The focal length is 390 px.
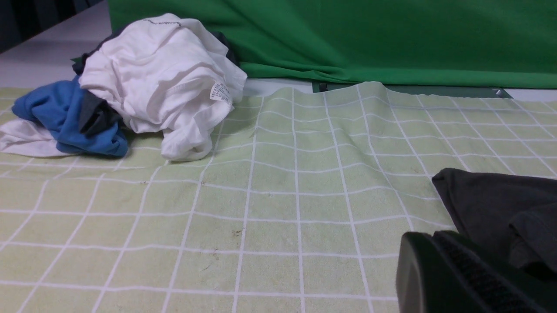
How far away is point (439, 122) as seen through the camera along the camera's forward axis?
0.516m

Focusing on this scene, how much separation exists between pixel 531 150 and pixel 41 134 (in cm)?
56.2

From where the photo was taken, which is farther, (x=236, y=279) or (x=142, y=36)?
(x=142, y=36)

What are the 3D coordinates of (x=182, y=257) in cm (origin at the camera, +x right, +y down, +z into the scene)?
(-7.7, 7.7, 31.3)

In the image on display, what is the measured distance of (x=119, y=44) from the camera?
0.462 m

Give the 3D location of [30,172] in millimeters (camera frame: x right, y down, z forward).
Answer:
(-253, 12, 401)

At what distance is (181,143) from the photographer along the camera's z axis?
1.366ft

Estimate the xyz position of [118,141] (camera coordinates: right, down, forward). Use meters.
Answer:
(-0.174, -0.021, 0.425)

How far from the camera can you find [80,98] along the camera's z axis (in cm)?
42.0

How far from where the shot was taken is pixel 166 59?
1.438ft

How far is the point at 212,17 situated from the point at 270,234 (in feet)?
1.311

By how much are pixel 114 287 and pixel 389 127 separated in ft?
1.200

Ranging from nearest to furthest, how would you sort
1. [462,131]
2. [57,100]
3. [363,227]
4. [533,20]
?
[363,227] < [57,100] < [462,131] < [533,20]

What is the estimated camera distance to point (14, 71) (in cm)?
62.8

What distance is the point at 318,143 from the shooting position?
46.5 cm

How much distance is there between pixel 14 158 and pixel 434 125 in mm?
493

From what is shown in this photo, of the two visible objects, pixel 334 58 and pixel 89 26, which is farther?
pixel 89 26

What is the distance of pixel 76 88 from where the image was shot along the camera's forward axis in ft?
1.408

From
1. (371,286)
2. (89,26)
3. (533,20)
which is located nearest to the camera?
(371,286)

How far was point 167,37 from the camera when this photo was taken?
46.7 cm

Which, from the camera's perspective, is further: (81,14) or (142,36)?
(81,14)

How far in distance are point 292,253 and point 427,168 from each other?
0.641ft

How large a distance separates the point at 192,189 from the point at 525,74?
22.22 inches
